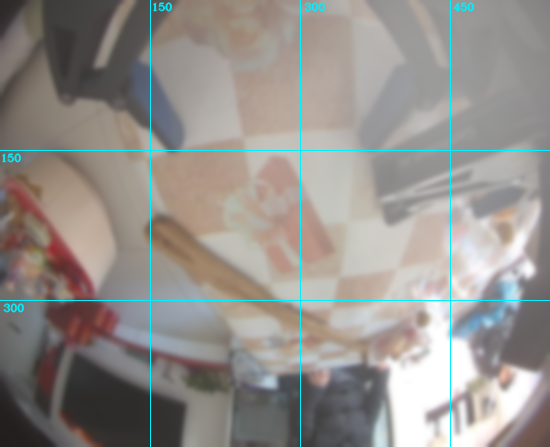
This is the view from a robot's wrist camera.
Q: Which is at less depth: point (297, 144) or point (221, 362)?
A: point (297, 144)
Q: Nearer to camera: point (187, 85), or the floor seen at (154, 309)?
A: point (187, 85)
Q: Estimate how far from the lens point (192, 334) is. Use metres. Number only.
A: 1.601
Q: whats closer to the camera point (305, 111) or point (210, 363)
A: point (305, 111)
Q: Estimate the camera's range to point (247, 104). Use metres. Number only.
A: 0.100
